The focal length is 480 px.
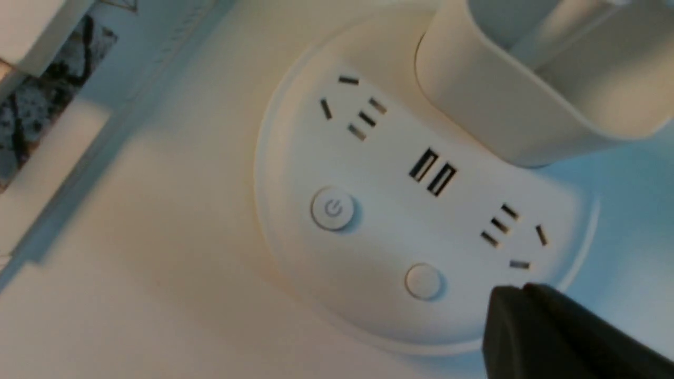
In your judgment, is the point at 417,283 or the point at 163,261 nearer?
the point at 417,283

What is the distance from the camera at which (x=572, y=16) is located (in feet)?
0.435

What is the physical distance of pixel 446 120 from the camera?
17.8 cm

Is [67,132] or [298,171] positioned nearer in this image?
[298,171]

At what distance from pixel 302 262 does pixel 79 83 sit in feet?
0.396

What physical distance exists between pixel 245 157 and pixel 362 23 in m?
0.073

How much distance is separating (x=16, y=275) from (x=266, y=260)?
0.100 m

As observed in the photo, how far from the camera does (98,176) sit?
198mm

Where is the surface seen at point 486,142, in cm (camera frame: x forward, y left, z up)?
(17.4, -5.4, 1.9)

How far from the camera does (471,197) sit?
0.176 meters

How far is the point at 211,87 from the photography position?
20.5 centimetres

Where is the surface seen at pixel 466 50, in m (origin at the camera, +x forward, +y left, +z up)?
(0.135, -0.037, 0.040)

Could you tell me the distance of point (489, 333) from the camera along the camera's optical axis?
0.120 m

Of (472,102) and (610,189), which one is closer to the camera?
(472,102)

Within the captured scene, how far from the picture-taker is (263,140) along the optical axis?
0.580ft

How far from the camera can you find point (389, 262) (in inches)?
6.79

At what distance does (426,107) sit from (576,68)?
0.165 feet

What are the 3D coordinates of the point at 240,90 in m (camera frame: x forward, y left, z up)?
(0.205, 0.041, 0.045)

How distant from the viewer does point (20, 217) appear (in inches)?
7.64

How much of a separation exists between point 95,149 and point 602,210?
220mm

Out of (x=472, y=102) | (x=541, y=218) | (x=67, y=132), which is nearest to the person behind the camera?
(x=472, y=102)

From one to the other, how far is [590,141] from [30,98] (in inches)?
8.18

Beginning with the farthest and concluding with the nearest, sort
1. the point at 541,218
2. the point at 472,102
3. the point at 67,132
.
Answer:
the point at 67,132 → the point at 541,218 → the point at 472,102
